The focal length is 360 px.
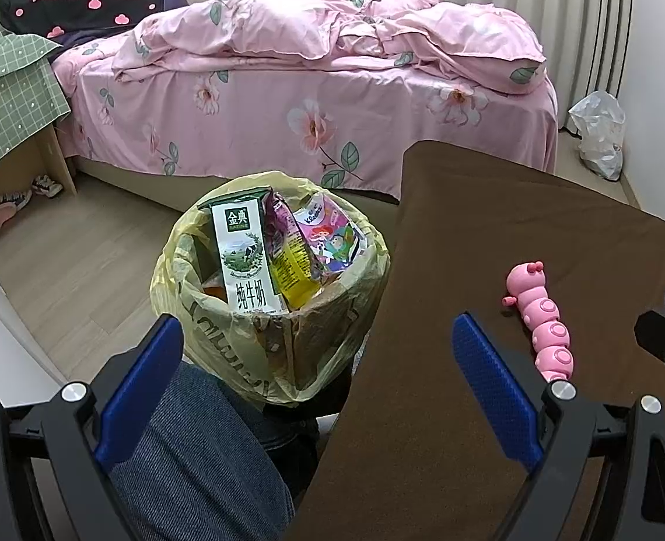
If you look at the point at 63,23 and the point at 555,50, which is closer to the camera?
the point at 63,23

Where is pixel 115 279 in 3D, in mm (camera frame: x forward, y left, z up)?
(990, 682, -47)

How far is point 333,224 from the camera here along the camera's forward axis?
1.313 ft

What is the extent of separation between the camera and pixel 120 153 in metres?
1.091

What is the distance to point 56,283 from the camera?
964 millimetres

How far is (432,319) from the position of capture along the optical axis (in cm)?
27.7

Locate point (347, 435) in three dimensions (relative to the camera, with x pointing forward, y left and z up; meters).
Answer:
(0.212, -0.011, -0.106)

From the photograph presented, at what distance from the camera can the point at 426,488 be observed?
187 millimetres

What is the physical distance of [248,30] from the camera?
59.4 cm

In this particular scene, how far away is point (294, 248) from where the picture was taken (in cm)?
38.4

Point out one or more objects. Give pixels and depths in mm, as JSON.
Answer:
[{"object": "colourful pack", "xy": [327, 236], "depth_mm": 398}, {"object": "white plastic bag", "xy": [598, 134], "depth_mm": 1375}, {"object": "brown-clothed table", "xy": [522, 248], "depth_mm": 347}, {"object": "pink bed", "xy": [319, 84], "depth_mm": 636}, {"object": "yellow bag", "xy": [226, 353], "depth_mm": 312}, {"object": "pink snack wrapper", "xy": [287, 254], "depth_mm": 386}]

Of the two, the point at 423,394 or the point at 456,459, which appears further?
the point at 423,394

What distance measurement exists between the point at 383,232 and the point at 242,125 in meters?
0.416

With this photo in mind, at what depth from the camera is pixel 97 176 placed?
1303 mm

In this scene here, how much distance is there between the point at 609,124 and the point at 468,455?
1.958 metres

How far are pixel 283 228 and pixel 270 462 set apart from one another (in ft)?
0.799

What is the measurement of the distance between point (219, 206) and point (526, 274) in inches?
12.47

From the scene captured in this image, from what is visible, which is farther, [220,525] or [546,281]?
[546,281]
